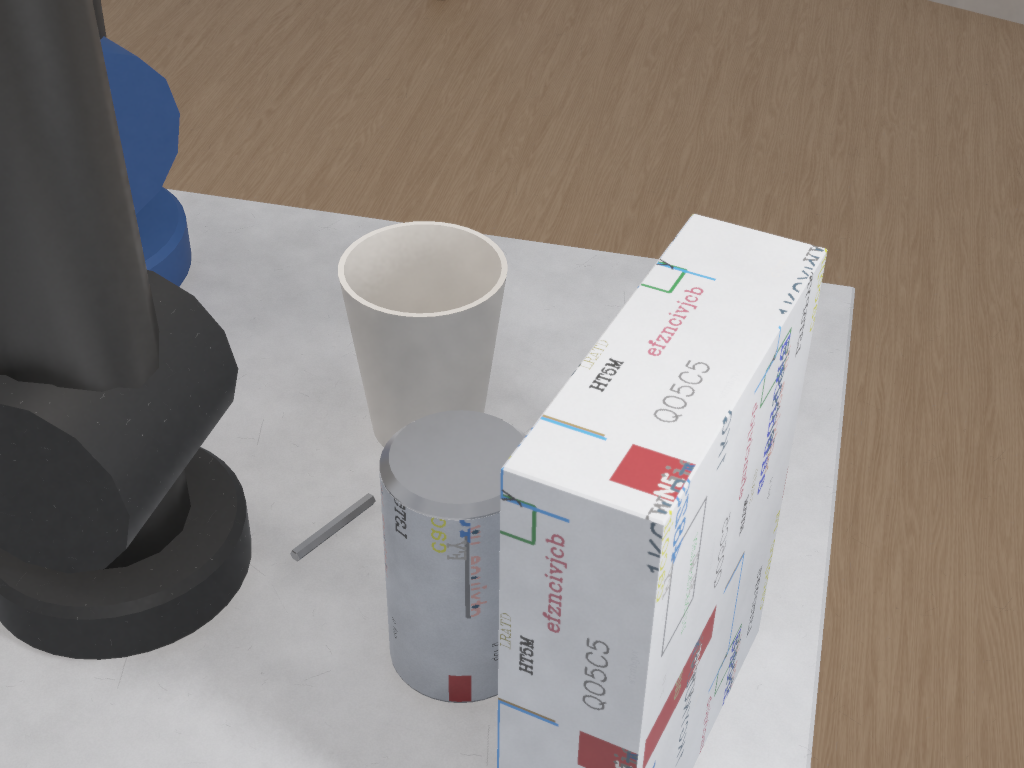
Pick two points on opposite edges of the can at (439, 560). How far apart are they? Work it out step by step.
Physical span ≈ 13.1 cm
Endpoints: (425, 695), (456, 410)
Apparent span = √((456 − 425)² + (695 − 410)²) = 287 px
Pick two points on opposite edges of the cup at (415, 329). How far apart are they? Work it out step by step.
Physical span ≈ 7.6 cm
Endpoints: (354, 343), (500, 310)
Apparent span = √((500 − 354)² + (343 − 310)²) = 150 px
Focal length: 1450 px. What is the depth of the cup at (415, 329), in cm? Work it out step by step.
Distance from the camera = focal length × physical span ÷ apparent span = 1450 × 7.6 ÷ 150 = 73.5 cm
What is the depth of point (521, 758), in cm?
53.3
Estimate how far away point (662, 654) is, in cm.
48.7
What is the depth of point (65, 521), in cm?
61.7
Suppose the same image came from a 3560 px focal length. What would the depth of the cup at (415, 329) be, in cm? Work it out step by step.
Distance from the camera = focal length × physical span ÷ apparent span = 3560 × 7.6 ÷ 150 = 180.4 cm
